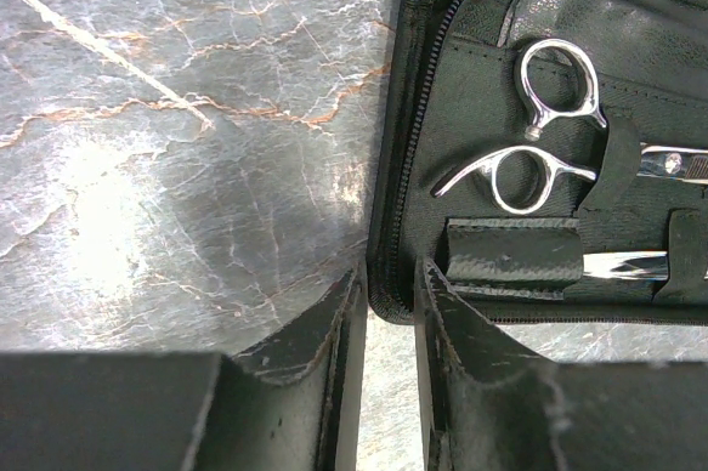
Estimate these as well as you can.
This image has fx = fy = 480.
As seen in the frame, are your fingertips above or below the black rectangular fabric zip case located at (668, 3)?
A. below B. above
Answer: A
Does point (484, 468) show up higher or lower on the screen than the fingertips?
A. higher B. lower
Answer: B
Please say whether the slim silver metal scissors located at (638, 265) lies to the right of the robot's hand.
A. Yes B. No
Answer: A
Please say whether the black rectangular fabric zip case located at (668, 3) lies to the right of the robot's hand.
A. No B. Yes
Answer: B
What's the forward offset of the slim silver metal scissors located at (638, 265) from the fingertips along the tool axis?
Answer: 2.1 centimeters
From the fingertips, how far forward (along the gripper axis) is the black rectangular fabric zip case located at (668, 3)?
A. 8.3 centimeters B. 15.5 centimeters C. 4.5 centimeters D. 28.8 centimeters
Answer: A
